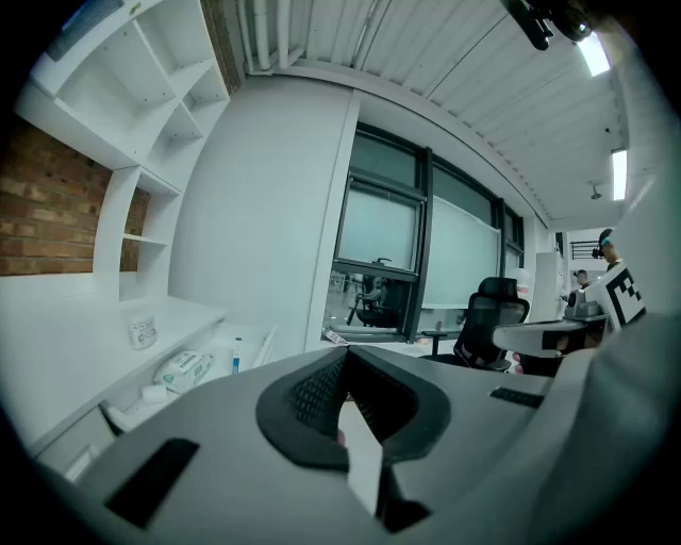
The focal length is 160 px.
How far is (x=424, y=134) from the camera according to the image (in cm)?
130.8

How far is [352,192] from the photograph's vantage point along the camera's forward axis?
1383mm

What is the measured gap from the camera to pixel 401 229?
4.965 feet

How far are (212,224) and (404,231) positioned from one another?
1.612 metres

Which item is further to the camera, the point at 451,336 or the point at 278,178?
the point at 451,336

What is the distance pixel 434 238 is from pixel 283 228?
5.008ft

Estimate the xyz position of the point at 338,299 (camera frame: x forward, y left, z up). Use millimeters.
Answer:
(1401, 31, -257)

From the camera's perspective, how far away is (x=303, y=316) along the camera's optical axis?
1.007m

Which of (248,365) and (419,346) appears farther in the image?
(419,346)

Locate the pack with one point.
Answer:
(183, 367)

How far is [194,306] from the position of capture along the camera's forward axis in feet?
1.832

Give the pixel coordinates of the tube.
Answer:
(236,357)

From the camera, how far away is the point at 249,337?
0.609 meters

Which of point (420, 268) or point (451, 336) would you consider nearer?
point (420, 268)

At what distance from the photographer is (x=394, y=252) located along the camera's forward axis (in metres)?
1.500

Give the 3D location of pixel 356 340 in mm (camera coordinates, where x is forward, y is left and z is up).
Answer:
(1368, -130, -624)

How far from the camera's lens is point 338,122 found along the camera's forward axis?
3.311ft

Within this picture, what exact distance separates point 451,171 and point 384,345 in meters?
2.197

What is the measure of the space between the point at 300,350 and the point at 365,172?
1.537 metres
